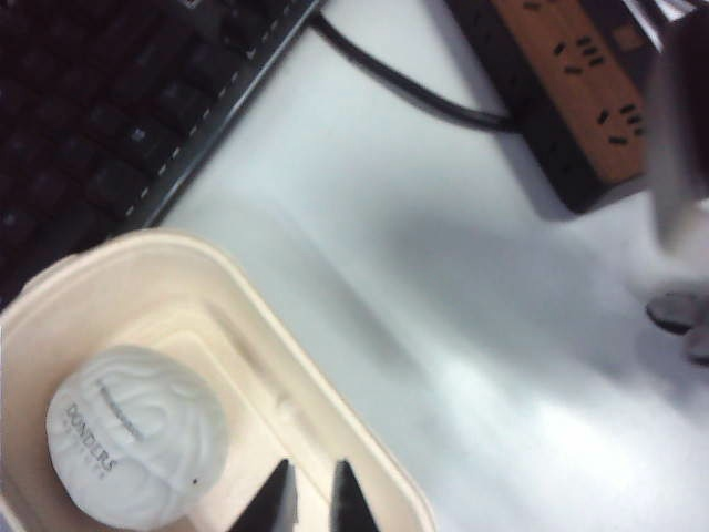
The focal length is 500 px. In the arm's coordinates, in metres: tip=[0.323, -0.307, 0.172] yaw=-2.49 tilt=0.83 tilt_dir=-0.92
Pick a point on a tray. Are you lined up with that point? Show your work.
Tray: pixel (366, 467)
Spot straight below the gripper: (338, 450)
Gap right in the image ≈ 0.012 m
Gap up in the image ≈ -0.006 m
Image right, in the arm's axes = (cos(yaw), sin(yaw)) = (cos(-2.49), sin(-2.49)) = (-0.795, -0.606)
Image up, in the arm's axes = (-sin(yaw), cos(yaw)) = (0.606, -0.795)
Move = gap right × image right + gap up × image up = 0.012 × (-0.795, -0.606) + (-0.006) × (0.606, -0.795) = (-0.013, -0.003) m
New position = tip + move = (0.323, -0.307) + (-0.013, -0.003) = (0.310, -0.310) m
Length of the move = √((-0.013)² + (-0.003)²) = 0.013 m
Lined up (within 0.02 m)? 0.013 < 0.02, so yes
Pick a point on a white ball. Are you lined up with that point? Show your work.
White ball: pixel (135, 448)
Spot straight below the gripper: (338, 450)
Gap right in the image ≈ -0.068 m
Gap up in the image ≈ -0.001 m
Image right, in the arm's axes = (cos(yaw), sin(yaw)) = (cos(-2.49), sin(-2.49)) = (-0.795, -0.606)
Image up, in the arm's axes = (-sin(yaw), cos(yaw)) = (0.606, -0.795)
Move = gap right × image right + gap up × image up = -0.068 × (-0.795, -0.606) + (-0.001) × (0.606, -0.795) = (0.053, 0.042) m
New position = tip + move = (0.323, -0.307) + (0.053, 0.042) = (0.376, -0.265) m
Length of the move = √(0.053² + 0.042²) = 0.068 m
Lined up (within 0.02 m)? 0.068 ≥ 0.02, so no
